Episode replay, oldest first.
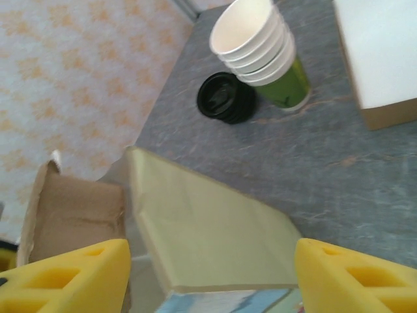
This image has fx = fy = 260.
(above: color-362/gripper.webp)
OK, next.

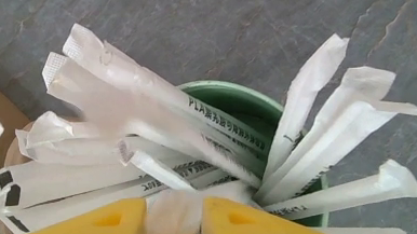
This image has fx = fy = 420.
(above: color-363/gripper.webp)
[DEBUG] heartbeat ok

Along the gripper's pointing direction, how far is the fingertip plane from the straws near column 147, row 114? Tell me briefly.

The straws near column 147, row 114: 6.9 centimetres.

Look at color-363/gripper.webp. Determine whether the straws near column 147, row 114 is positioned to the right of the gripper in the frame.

nope

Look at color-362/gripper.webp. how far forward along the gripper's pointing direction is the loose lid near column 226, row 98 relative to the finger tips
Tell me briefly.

That'd be 39.9 centimetres.

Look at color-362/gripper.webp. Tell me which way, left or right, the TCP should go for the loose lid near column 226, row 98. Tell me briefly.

From what I can see, right.

